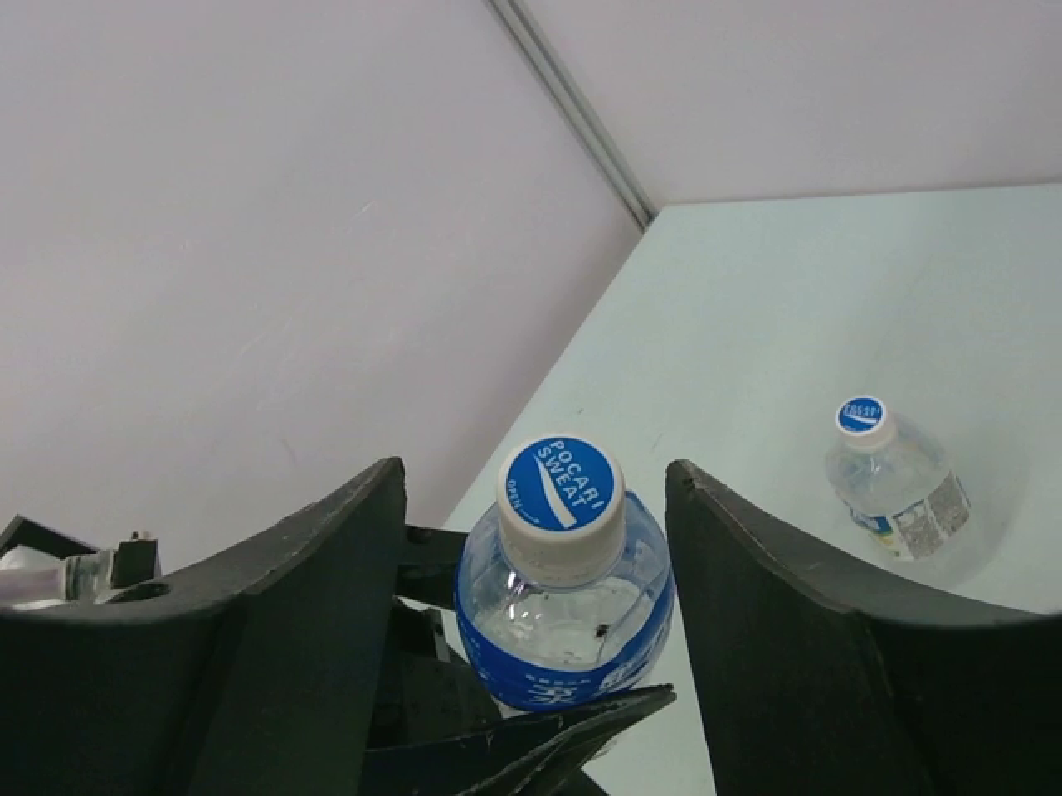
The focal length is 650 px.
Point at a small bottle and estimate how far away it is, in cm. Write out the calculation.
Pixel: (893, 480)
Opposite edges: (852, 518), (932, 438)
Apparent size = sqrt((932 - 852)^2 + (518 - 438)^2) = 113 px
Physical size: about 7.1 cm
Distance from the camera = focal length * physical size / apparent size = 650 * 7.1 / 113 = 40.8 cm
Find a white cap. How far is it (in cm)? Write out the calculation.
Pixel: (558, 481)
Opposite edges: (560, 435), (560, 587)
Apparent size = 587 - 435 = 152 px
Physical size: about 3.9 cm
Distance from the camera = focal length * physical size / apparent size = 650 * 3.9 / 152 = 16.7 cm
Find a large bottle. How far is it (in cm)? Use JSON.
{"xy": [566, 587], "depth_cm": 16.5}
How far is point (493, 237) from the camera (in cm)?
91.2
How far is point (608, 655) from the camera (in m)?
0.18
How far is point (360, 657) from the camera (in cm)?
11.5
